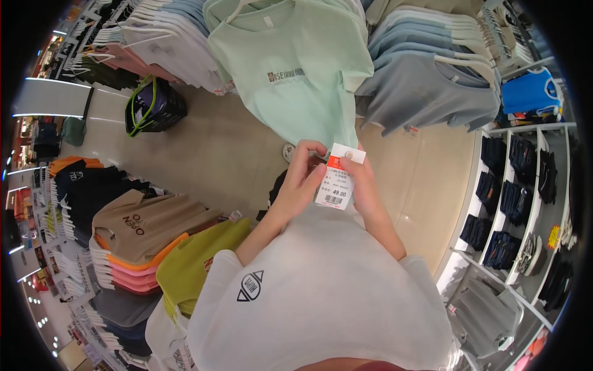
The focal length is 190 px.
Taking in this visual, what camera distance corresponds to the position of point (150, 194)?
997mm

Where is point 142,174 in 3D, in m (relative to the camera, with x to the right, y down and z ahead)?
(-1.459, -0.174, 1.372)

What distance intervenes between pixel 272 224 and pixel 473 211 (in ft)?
5.608

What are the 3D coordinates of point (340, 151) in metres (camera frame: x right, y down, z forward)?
(0.057, -0.052, 0.233)

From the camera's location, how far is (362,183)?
22.9 cm

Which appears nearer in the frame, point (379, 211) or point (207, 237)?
point (379, 211)

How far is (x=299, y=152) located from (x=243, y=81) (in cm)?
39.5

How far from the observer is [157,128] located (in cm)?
118.8

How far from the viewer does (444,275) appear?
1197 mm

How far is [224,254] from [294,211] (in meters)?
0.173

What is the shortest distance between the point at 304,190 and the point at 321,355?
207 millimetres

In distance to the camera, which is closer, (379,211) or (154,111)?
(379,211)

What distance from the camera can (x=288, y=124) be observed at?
1.422ft

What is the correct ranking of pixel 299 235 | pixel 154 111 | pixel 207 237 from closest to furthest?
pixel 299 235
pixel 207 237
pixel 154 111

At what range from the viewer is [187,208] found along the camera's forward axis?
0.965 m

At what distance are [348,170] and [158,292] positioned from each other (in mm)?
791

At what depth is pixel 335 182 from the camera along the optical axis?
0.252 meters

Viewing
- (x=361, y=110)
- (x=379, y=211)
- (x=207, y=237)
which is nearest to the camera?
(x=379, y=211)

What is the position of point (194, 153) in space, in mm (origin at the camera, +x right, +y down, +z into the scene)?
(-853, -327, 1430)

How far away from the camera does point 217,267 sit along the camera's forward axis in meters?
0.292

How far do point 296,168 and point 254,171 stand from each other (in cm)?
120.2

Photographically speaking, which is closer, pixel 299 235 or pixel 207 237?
pixel 299 235

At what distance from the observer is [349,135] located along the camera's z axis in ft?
0.767
